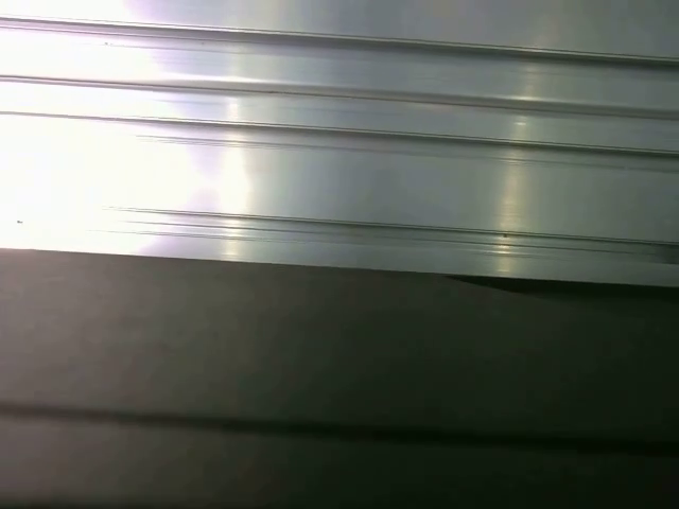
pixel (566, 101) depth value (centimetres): 22.9
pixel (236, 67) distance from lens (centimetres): 22.8
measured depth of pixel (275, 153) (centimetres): 24.2
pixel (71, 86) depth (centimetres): 23.1
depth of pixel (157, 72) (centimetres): 22.8
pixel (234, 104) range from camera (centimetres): 23.3
